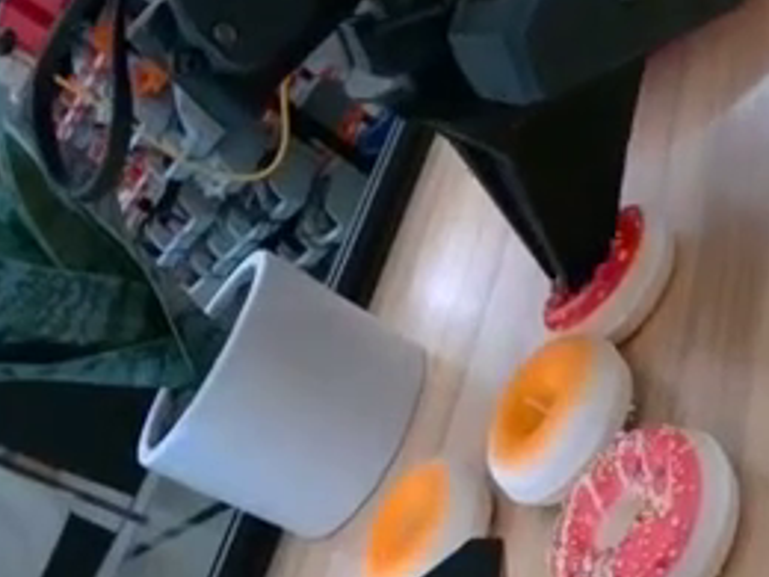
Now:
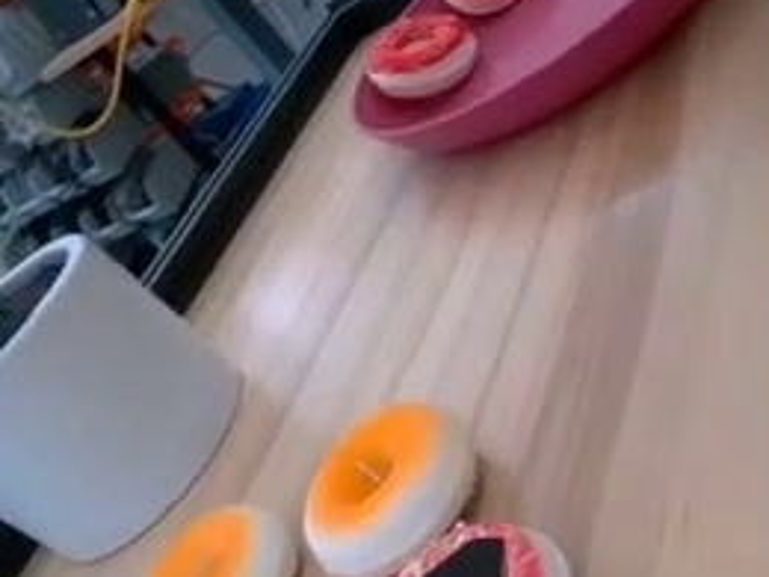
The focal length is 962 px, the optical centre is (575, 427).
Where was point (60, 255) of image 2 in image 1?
[250, 271]
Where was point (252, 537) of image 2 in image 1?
[448, 483]
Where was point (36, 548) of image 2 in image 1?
[281, 534]
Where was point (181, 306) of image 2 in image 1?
[363, 301]
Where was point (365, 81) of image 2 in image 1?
hidden
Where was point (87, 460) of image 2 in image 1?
[304, 446]
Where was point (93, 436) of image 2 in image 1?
[305, 424]
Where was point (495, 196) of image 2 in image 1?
hidden
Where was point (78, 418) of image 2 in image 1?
[290, 410]
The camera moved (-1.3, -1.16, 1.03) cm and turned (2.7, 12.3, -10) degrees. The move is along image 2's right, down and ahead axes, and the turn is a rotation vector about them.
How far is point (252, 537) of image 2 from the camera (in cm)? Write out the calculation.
Match in image 1: (448, 483)
Lens distortion: small
With the camera's turn undone = (448, 483) rotated by (-2.7, -12.3, 10) degrees = (216, 490)
Shift in y = 490 - 537 = -47 px
Pixels from centre = 490 - 427 = 63 px
Depth = (focal length × move down - pixels from centre × move ahead) / shift = (962 × (-1.16) - 63 × 1.03) / (-47) = (-1115.92 - 64.89) / (-47) = -1180.81 / (-47) = 25.1 cm
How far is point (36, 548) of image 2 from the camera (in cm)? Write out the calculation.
Match in image 1: (281, 534)
Lens distortion: small
With the camera's turn undone = (281, 534) rotated by (-2.7, -12.3, 10) degrees = (13, 515)
Shift in y = 515 - 548 = -33 px
Pixels from centre = 515 - 427 = 88 px
Depth = (focal length × move down - pixels from centre × move ahead) / shift = (962 × (-1.16) - 88 × 1.03) / (-33) = (-1115.92 - 90.64) / (-33) = -1206.56 / (-33) = 36.6 cm
